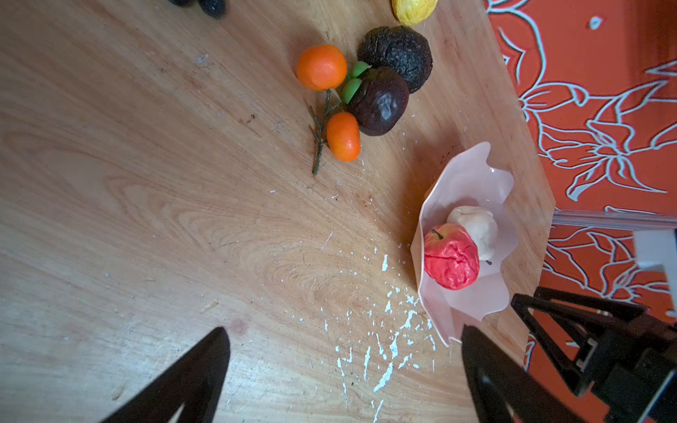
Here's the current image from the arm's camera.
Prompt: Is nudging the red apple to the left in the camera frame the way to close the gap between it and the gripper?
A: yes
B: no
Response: A

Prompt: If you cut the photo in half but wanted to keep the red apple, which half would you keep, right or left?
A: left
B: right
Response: B

